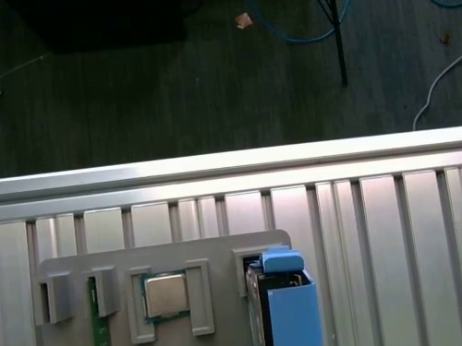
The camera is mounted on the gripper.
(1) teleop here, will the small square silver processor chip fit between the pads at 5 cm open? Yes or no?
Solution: yes
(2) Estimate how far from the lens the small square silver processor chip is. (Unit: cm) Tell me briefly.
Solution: Looks like 28.6 cm.
